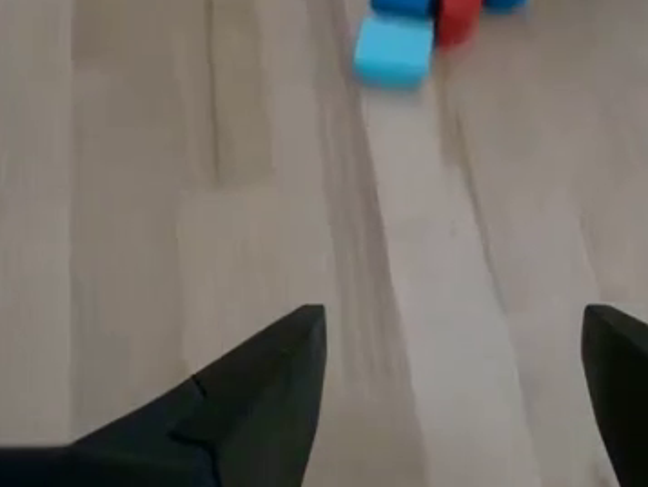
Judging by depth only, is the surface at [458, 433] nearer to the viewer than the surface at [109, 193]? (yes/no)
Yes
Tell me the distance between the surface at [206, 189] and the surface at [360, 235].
About 0.075 m
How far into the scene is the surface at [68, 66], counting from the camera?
About 0.308 m
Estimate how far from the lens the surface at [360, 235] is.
About 0.274 m
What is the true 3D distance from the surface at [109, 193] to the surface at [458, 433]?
About 0.190 m
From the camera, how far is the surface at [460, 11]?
About 0.277 m
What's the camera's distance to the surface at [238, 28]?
About 0.311 m
